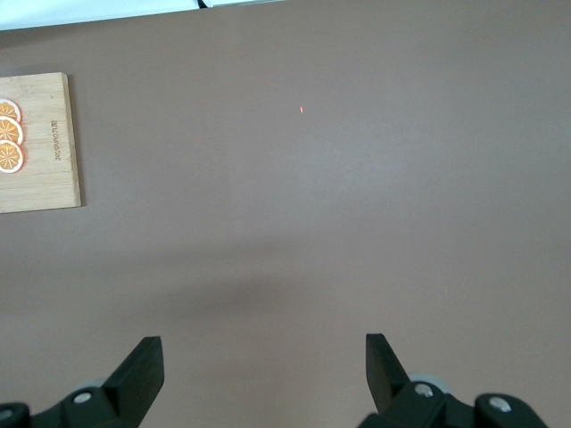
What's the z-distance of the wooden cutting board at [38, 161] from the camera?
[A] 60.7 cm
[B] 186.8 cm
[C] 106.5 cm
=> [A]
